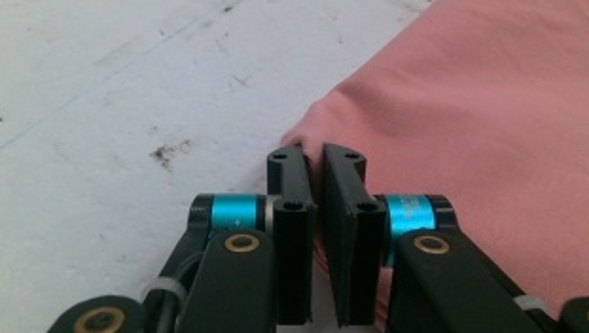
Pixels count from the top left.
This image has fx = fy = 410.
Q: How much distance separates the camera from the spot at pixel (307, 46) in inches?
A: 6.5 in.
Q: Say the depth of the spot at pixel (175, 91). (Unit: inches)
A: 5.8 in.
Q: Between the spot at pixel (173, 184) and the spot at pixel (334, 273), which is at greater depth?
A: The spot at pixel (173, 184).
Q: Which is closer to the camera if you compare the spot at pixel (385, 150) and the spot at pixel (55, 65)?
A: The spot at pixel (385, 150).
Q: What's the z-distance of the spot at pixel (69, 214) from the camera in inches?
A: 4.6 in.
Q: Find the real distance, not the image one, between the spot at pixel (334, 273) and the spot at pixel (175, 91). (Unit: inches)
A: 3.6 in.
